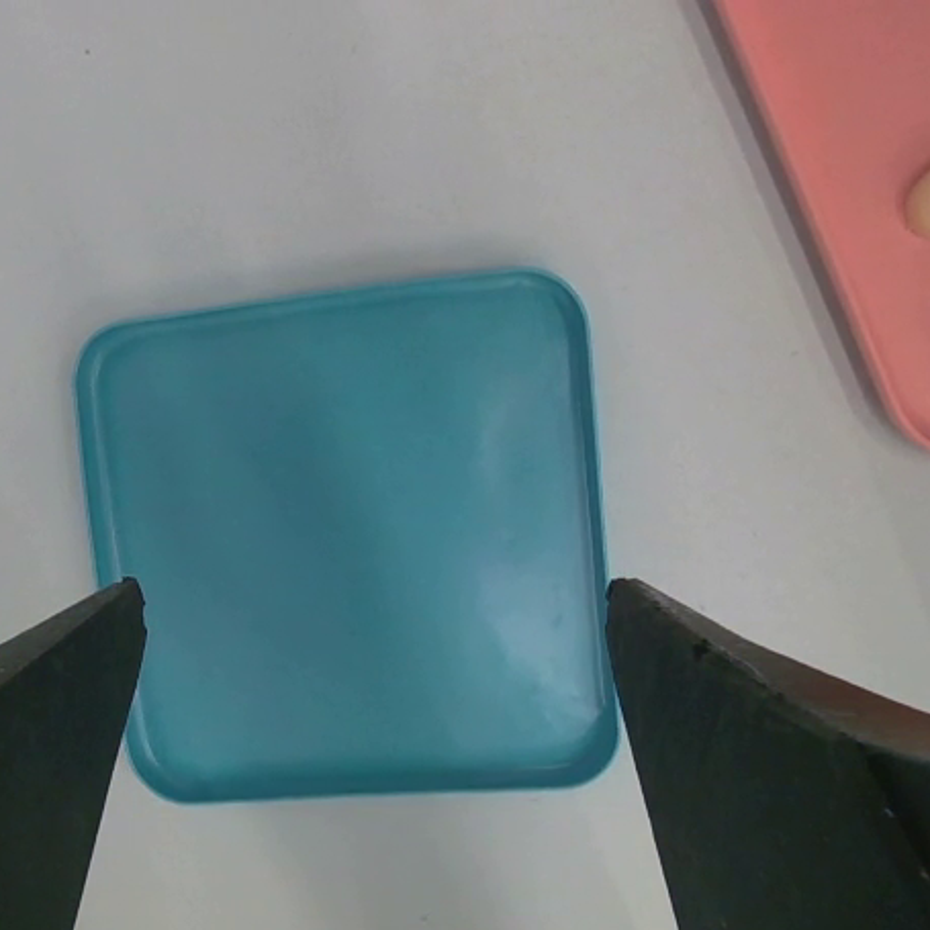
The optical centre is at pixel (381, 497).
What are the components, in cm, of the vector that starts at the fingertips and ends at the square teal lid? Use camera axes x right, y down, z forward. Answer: (-1.2, -2.0, 14.2)
